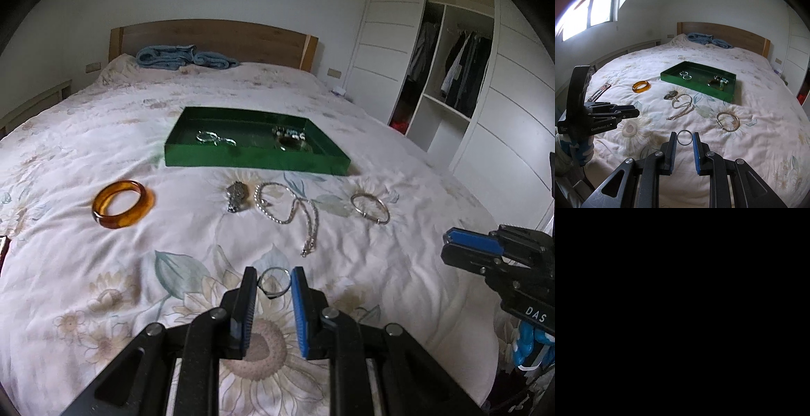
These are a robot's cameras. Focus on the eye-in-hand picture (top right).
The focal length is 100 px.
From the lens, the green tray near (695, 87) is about thirty-five centimetres away.
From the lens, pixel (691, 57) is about seventy-three centimetres away.
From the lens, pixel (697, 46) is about one hundred twenty-five centimetres away.
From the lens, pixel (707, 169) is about six centimetres away.
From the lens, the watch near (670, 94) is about thirty-three centimetres away.
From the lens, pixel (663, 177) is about sixteen centimetres away.
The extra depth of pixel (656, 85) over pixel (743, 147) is eighteen centimetres.
